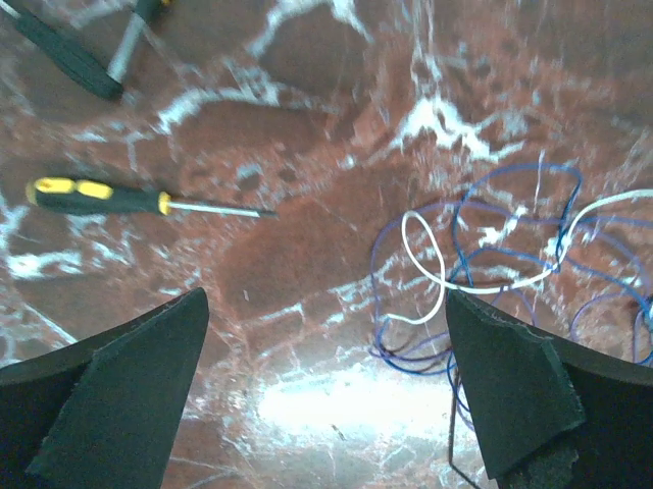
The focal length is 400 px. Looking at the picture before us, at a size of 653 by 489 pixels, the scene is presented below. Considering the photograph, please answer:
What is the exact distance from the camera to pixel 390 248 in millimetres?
288

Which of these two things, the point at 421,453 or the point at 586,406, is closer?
the point at 586,406

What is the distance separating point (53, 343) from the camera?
0.287 meters

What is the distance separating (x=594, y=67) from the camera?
0.916 ft

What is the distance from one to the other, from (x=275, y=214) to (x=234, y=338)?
3.78 inches

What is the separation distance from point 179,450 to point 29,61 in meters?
0.295

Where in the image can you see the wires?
(490, 270)

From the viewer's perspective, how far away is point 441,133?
0.921ft

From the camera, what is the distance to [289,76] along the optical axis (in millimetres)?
273

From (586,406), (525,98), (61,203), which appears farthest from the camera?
(525,98)

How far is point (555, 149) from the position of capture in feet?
0.934

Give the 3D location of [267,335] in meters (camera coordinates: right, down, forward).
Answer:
(-0.044, 0.066, 0.292)

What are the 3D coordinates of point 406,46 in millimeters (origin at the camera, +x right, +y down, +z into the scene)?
(54, -138, 273)

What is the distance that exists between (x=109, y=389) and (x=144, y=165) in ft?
0.726

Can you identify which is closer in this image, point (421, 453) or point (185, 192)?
point (185, 192)

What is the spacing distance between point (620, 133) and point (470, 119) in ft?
0.364

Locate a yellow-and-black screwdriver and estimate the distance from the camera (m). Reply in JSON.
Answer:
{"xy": [102, 194], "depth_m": 0.257}

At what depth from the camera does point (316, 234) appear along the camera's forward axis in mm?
285

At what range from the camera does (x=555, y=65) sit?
0.278 meters
